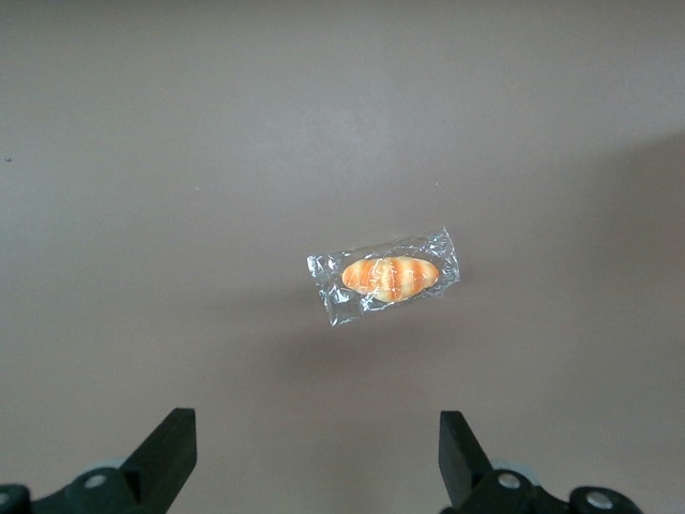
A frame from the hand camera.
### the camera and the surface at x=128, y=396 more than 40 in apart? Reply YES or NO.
NO

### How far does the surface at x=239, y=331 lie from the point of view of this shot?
59.6 cm

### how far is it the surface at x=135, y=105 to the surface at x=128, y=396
41.5 cm

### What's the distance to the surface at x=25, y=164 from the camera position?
56.2 cm

